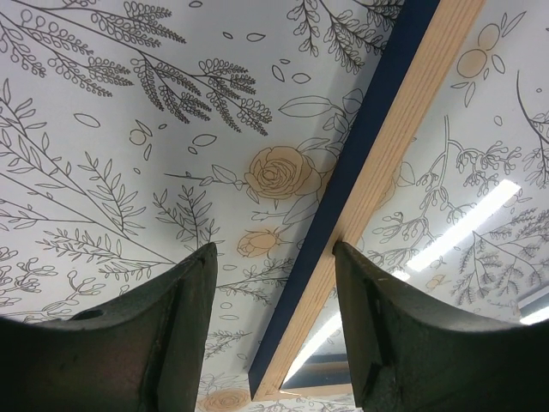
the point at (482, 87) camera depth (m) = 0.139
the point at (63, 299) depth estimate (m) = 0.159
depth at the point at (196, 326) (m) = 0.110
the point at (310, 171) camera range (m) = 0.146
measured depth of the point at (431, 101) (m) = 0.125
